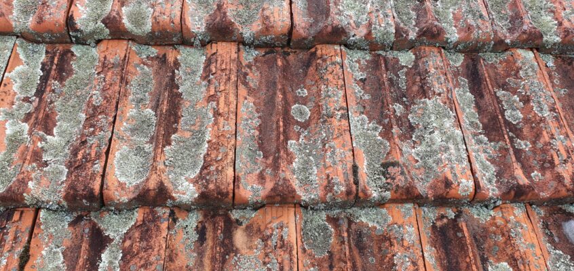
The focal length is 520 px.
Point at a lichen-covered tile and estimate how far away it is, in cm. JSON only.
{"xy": [175, 128], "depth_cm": 93.5}
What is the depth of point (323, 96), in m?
0.973
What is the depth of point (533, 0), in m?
1.138
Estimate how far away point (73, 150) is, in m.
0.892
